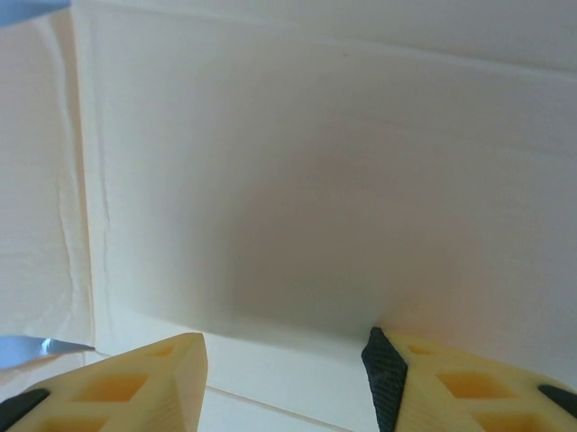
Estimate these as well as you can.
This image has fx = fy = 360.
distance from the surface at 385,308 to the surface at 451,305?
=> 1.6 centimeters
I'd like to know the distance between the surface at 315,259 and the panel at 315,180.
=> 2.1 centimeters
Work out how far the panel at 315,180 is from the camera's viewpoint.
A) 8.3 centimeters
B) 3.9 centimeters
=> A
